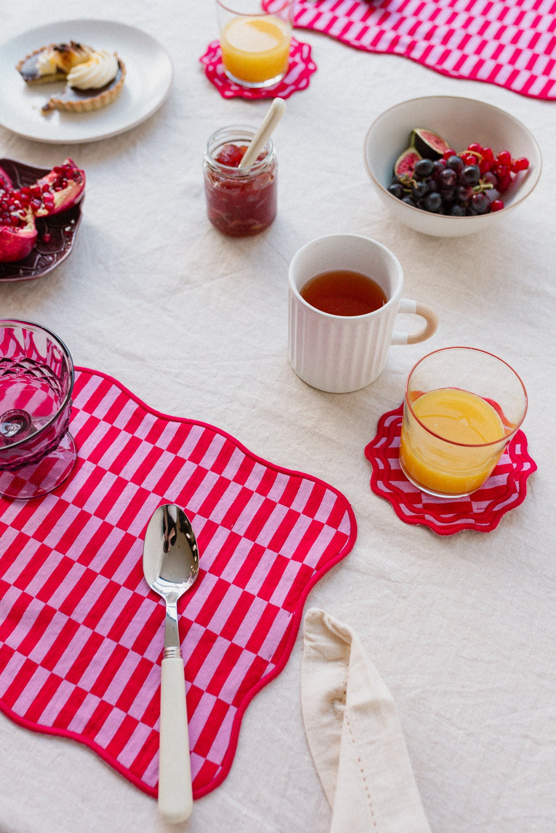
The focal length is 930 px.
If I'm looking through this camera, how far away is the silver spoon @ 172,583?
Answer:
24.1 inches
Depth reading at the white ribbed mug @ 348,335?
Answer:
25.4 inches
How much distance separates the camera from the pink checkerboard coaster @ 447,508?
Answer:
25.5 inches
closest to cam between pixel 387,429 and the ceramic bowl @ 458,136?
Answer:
pixel 387,429
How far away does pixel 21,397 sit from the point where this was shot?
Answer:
26.2 inches
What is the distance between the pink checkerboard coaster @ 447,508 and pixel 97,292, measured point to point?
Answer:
13.0 inches
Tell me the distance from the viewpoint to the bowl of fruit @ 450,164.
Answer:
28.9 inches
